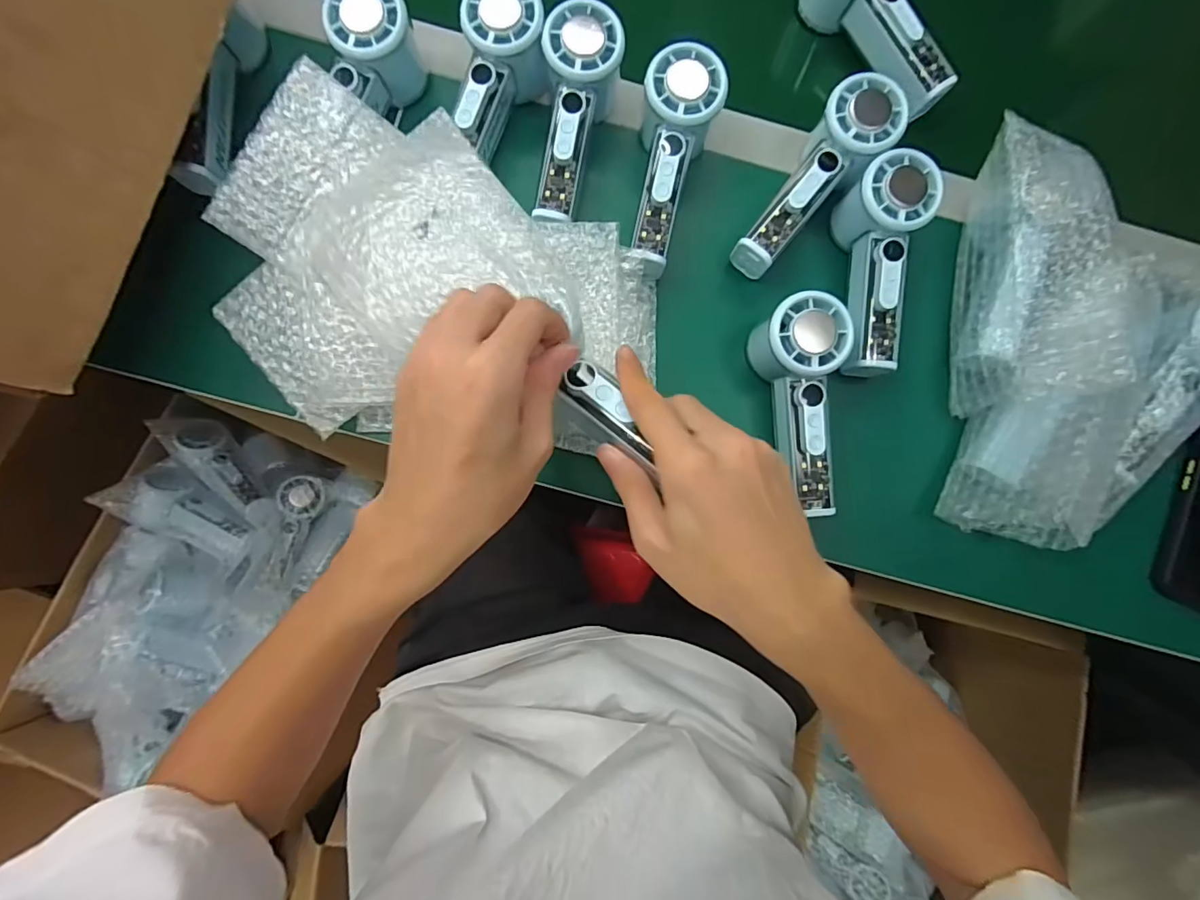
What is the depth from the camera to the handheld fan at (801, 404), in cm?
37.5
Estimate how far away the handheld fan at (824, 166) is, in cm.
38.6
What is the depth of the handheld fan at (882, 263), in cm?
37.7
